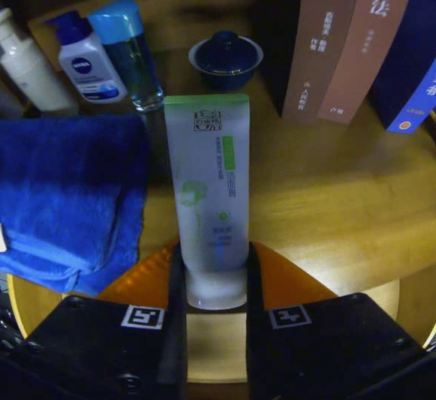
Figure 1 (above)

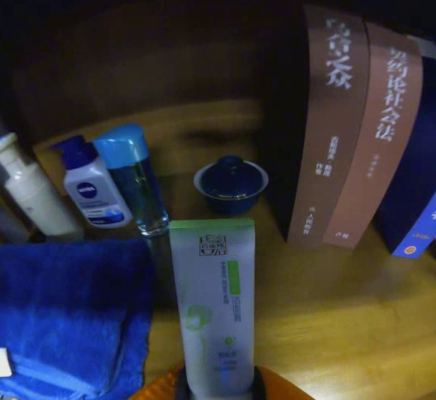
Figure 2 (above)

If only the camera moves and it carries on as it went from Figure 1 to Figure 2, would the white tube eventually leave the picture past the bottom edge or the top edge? the bottom edge
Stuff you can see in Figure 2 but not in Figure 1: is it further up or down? up
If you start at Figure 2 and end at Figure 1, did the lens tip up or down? down
